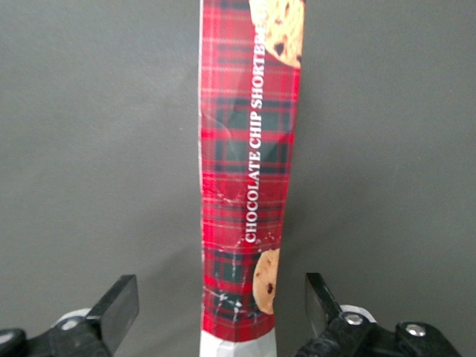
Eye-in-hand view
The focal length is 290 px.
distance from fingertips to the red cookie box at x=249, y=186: 6.8cm
